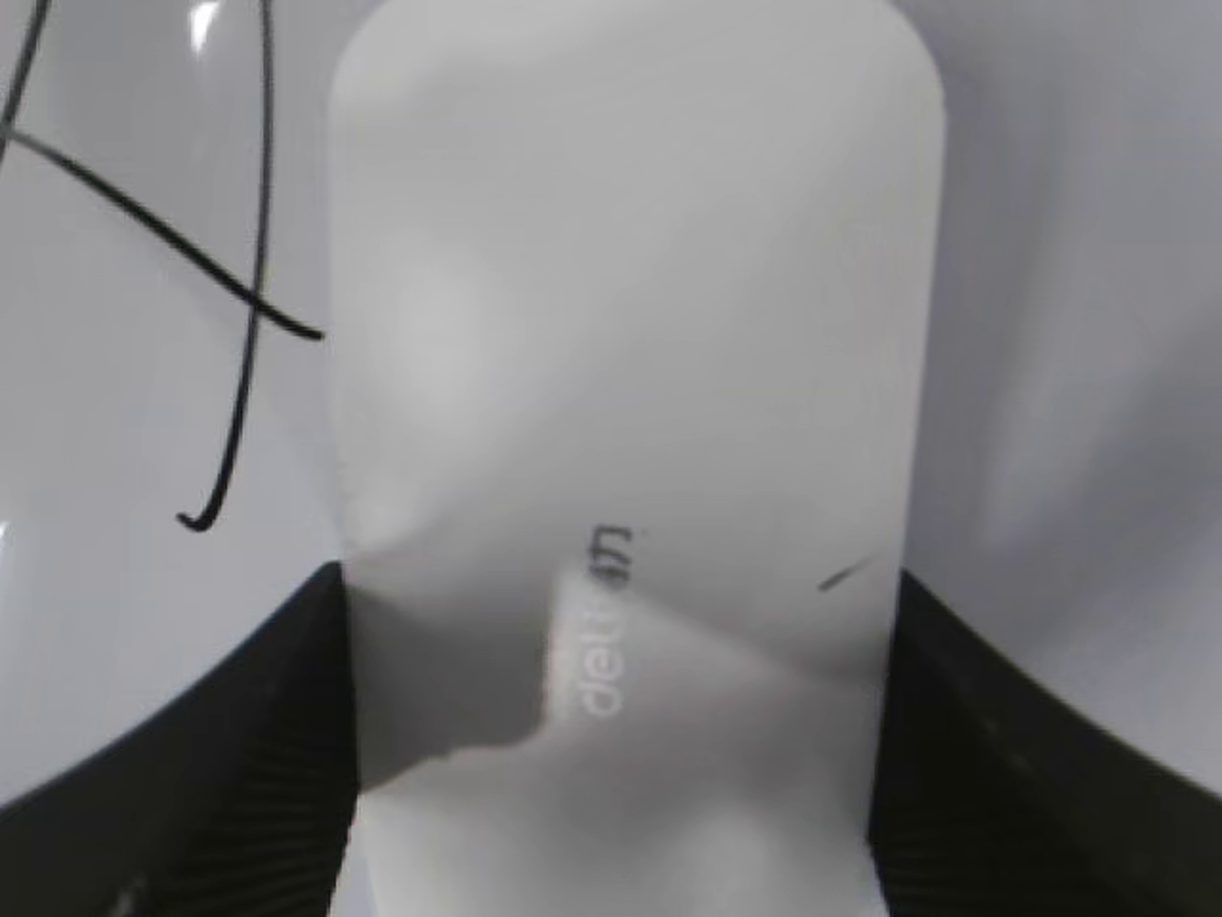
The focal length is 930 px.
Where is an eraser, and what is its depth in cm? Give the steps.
Location: (629, 344)
Edge pixels: (338, 458), (911, 458)
Span in pixels = 911 − 338 = 573 px
Physical span ≈ 5.9 cm
Distance = focal length × physical span ÷ span in pixels = 930 × 5.9 ÷ 573 = 9.6 cm
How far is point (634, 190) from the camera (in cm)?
8.9
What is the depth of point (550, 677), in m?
0.101
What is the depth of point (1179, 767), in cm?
13.7
